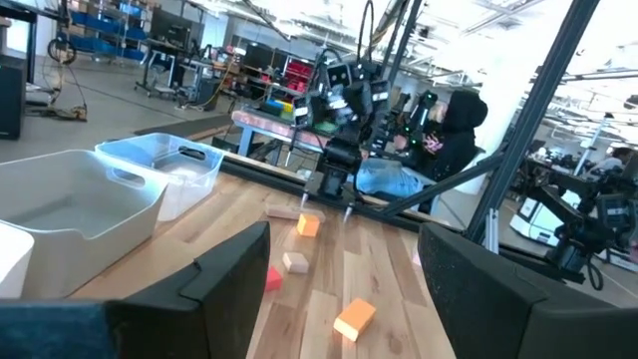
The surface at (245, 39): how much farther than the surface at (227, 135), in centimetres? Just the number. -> 84
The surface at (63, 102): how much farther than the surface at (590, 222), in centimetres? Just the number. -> 273
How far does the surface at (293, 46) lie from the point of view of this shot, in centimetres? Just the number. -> 425
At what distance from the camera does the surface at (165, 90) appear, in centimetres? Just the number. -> 439
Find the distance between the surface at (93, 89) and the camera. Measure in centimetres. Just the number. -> 426
